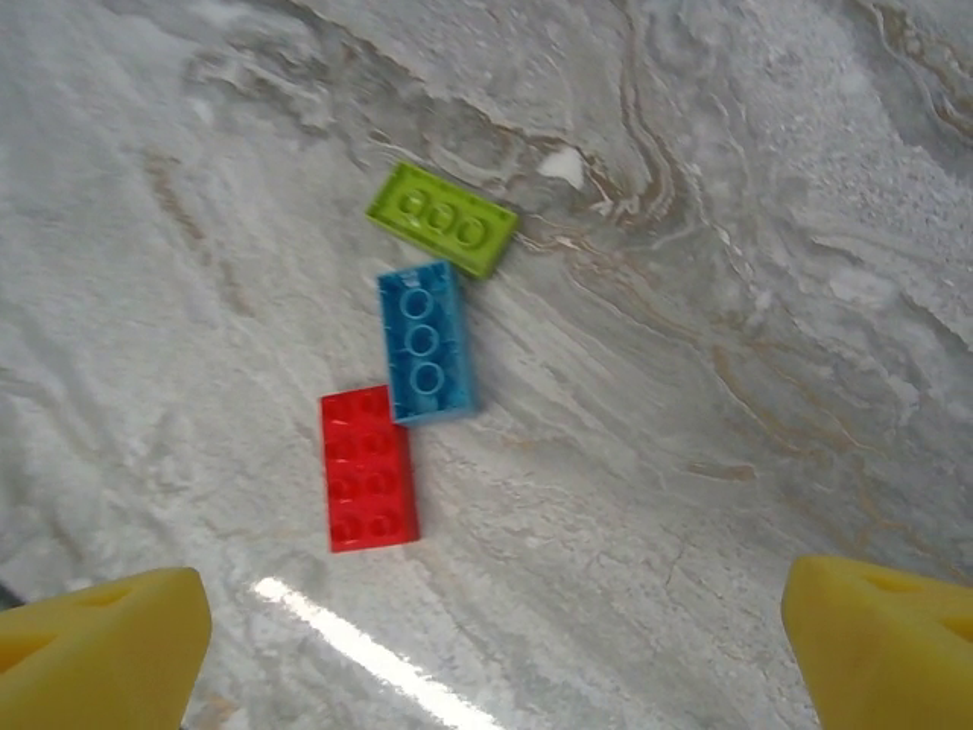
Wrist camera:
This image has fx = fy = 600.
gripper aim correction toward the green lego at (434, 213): left by 25 mm, up by 20 mm
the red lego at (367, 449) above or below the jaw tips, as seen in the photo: above
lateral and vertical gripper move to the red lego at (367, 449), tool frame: left by 49 mm, down by 59 mm
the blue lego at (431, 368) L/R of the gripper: left
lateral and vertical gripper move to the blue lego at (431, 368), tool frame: left by 24 mm, down by 33 mm
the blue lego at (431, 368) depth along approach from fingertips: 149 mm
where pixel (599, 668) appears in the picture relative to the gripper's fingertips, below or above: below
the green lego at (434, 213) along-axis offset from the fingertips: 201 mm
